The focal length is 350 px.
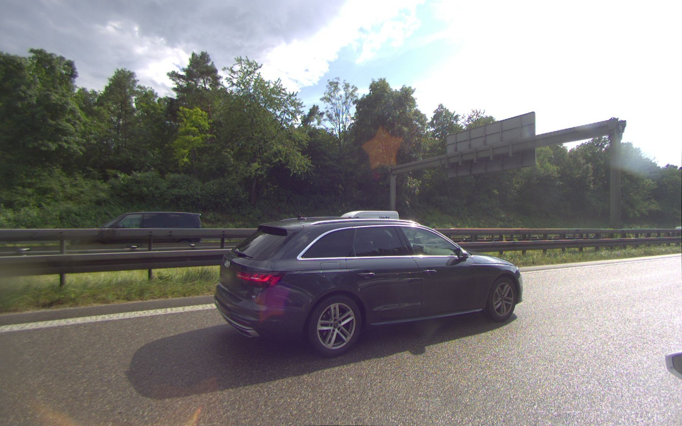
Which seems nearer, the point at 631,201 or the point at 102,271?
the point at 102,271

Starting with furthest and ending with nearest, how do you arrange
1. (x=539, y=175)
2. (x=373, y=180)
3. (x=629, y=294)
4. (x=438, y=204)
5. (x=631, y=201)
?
1. (x=631, y=201)
2. (x=539, y=175)
3. (x=438, y=204)
4. (x=373, y=180)
5. (x=629, y=294)

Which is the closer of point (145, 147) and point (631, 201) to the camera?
point (145, 147)

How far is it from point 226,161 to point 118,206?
36.6ft

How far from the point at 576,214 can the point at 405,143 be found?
1761 inches

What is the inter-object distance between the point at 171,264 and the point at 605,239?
17.8 m

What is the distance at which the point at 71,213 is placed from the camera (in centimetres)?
2518

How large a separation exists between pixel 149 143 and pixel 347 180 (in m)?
24.0

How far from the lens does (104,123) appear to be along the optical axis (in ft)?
122

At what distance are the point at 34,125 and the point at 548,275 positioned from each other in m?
34.4

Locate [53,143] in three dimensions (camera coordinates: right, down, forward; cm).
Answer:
(-2216, -527, 2673)

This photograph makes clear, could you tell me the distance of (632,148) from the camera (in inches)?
2826

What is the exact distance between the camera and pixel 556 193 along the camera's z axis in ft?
198

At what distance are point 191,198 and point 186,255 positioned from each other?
30815mm

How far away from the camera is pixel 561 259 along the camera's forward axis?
1245cm

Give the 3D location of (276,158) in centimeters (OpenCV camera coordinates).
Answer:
(-605, -497, 3158)

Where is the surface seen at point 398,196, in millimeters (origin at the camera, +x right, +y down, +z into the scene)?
(6432, -2171, 41427)

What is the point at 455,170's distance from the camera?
95.4 feet

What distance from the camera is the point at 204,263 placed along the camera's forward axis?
10.7 feet

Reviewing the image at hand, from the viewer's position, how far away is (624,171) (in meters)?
69.4

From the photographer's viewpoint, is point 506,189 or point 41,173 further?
point 506,189

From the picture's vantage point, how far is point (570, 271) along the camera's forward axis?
31.6 feet

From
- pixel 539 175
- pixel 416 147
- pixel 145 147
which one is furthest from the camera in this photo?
pixel 539 175
